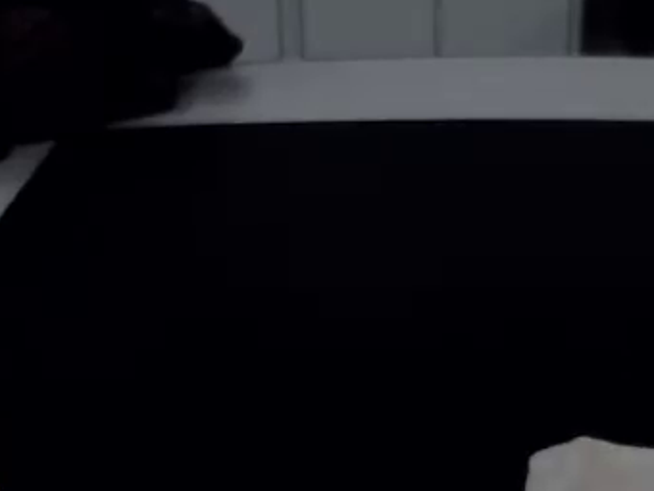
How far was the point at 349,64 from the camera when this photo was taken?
3.541 feet

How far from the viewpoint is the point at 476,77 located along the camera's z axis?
3.368ft

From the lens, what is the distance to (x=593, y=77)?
40.02 inches

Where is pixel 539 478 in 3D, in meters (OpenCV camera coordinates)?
(0.090, 0.099, 0.438)

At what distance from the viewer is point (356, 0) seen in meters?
3.513

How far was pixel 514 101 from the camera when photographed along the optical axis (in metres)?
0.953

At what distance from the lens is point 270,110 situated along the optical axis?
944mm

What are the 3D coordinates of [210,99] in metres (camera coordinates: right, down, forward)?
(-0.111, -0.138, 0.992)

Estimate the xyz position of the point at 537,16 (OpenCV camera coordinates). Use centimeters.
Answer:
(70.9, -78.5, 349.5)

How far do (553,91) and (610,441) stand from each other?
572 mm

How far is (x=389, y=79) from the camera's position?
3.365 ft

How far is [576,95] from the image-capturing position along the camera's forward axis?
3.164 ft

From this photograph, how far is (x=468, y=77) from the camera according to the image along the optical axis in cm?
102.7
